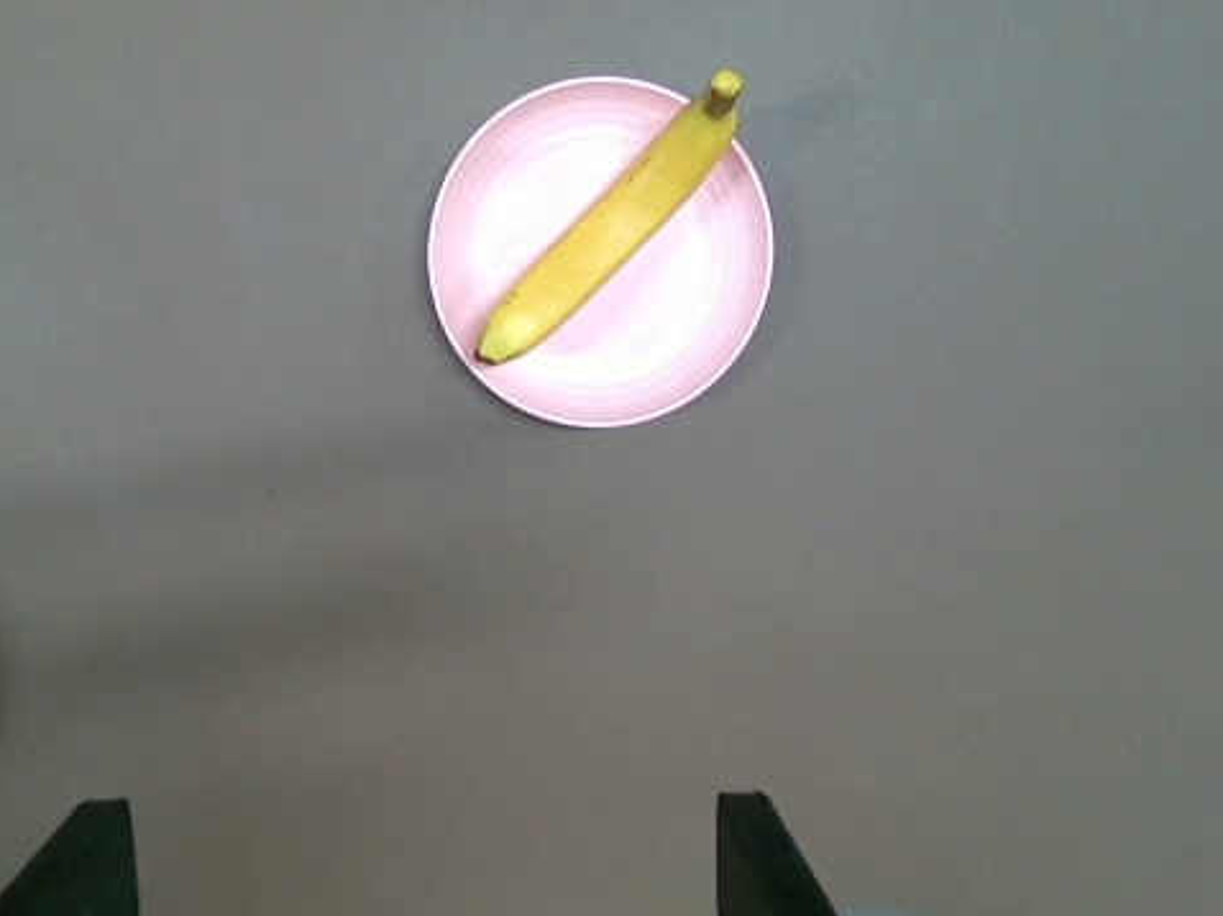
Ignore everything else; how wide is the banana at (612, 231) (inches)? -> About 1.4 inches.
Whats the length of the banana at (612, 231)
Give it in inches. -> About 7.5 inches.
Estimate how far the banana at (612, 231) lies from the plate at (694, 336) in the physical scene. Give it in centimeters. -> About 8.9 centimeters.
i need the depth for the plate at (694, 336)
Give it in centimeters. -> About 58.5 centimeters.
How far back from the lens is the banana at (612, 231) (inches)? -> About 21.1 inches.
